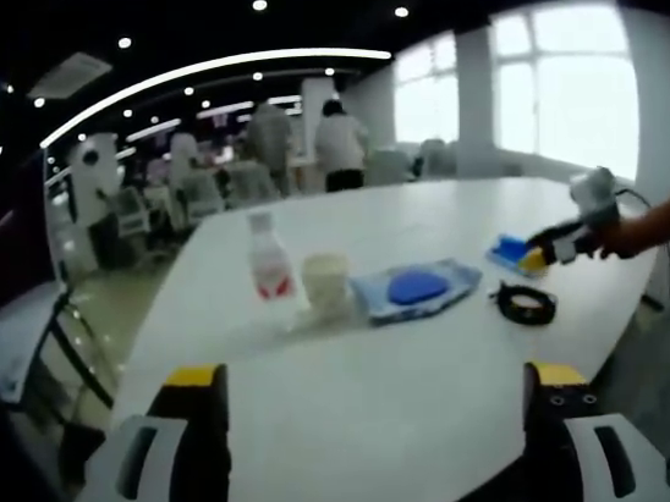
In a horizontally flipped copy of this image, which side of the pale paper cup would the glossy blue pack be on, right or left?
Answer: Left.
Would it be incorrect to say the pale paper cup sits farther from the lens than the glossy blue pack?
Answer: Yes.
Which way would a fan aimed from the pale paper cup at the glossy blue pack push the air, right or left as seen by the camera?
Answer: Right.
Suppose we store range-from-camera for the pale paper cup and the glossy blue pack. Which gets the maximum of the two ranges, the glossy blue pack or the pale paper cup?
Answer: The glossy blue pack.
